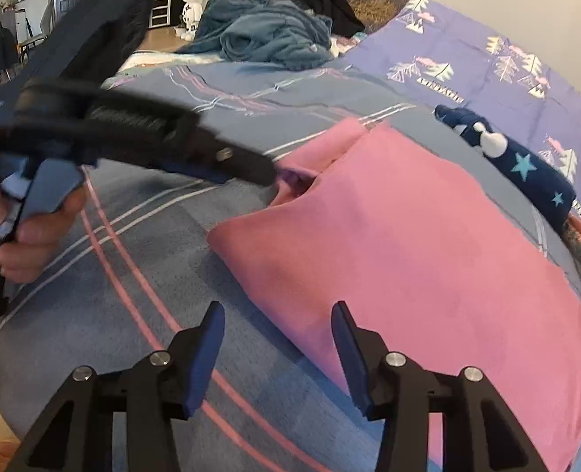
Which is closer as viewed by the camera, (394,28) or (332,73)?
(332,73)

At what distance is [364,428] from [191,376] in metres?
0.10

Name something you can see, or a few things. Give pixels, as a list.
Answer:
- navy starred garment [520,168]

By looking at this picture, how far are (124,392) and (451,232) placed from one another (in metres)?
0.25

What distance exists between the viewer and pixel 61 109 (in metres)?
0.07

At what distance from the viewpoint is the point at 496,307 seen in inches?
6.73

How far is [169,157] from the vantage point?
3.85 inches

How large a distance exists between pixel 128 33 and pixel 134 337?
0.17 m

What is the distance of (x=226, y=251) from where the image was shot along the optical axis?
144 millimetres

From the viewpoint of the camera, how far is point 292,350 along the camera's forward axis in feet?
0.43

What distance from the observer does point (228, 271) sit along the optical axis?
15.4 centimetres

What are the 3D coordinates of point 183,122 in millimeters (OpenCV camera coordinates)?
(-40, -43, 91)

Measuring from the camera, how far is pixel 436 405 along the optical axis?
0.06 m

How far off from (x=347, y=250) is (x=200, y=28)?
116.6 cm

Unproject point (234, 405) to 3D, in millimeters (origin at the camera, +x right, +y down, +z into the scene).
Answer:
(-25, 79, 107)

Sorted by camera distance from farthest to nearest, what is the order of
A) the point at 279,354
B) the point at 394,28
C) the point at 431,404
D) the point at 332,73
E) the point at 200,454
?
the point at 394,28 → the point at 332,73 → the point at 279,354 → the point at 200,454 → the point at 431,404

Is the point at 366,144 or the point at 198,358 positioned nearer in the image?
the point at 198,358

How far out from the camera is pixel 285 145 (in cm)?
26.0
